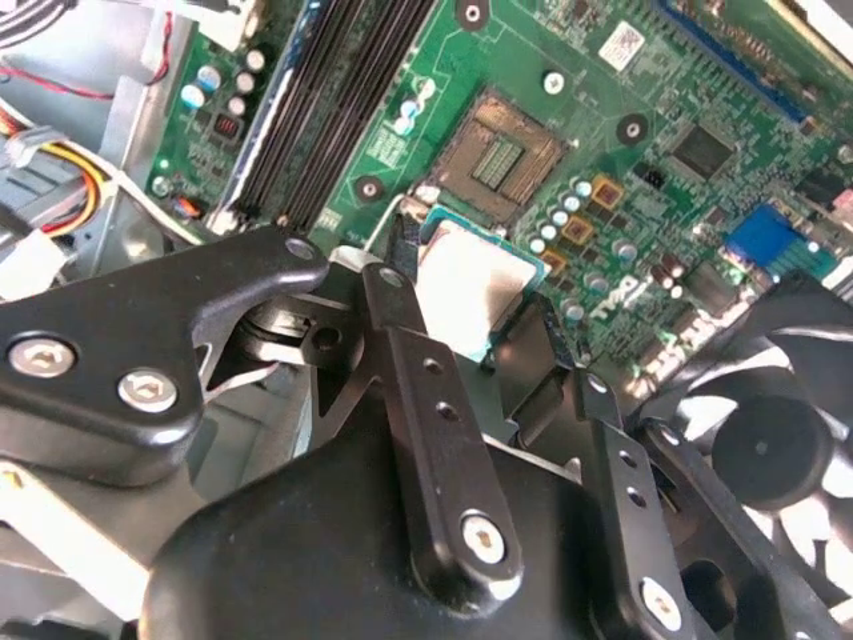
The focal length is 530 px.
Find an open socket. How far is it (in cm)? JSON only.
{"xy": [500, 160], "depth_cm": 20.8}
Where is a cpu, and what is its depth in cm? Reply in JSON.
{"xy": [473, 286], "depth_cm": 15.1}
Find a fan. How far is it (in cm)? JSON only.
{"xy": [773, 442], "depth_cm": 15.8}
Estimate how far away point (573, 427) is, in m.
0.11
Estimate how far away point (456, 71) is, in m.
0.19
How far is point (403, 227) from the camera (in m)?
0.14
